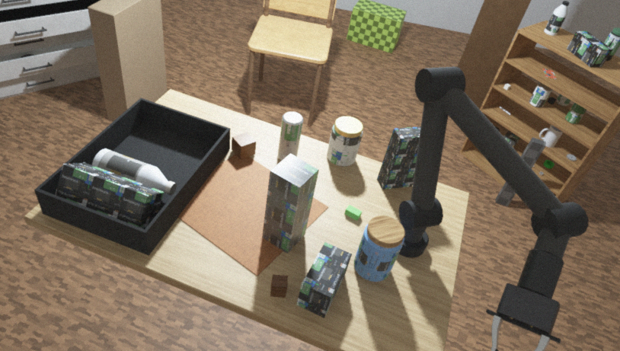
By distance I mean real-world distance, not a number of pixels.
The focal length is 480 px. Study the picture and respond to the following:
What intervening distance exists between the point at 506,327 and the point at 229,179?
59.36 inches

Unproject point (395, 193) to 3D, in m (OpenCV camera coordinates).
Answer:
(0.223, 0.046, 1.240)

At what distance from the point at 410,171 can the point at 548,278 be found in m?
0.453

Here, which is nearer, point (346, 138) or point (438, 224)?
point (438, 224)

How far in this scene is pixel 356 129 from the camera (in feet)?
4.008

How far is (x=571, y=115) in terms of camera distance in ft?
7.800

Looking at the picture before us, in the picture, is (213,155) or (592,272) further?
(592,272)

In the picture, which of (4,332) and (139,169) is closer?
(139,169)

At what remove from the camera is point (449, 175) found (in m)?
2.738

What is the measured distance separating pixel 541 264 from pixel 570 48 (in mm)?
1787

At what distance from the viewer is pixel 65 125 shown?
2575 mm

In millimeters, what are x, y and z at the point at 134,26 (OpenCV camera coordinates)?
(-873, -742, 2360)

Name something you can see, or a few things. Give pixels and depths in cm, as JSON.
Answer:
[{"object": "box", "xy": [109, 193], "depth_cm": 98.6}, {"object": "cube", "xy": [243, 145], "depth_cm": 121.5}, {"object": "can", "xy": [289, 135], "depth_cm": 119.5}]

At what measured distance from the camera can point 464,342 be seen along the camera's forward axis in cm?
197.7

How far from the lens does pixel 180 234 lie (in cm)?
104.4

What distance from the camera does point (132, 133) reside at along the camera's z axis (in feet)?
4.114

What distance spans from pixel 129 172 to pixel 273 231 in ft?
1.150

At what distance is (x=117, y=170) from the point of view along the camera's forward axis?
107.1 centimetres
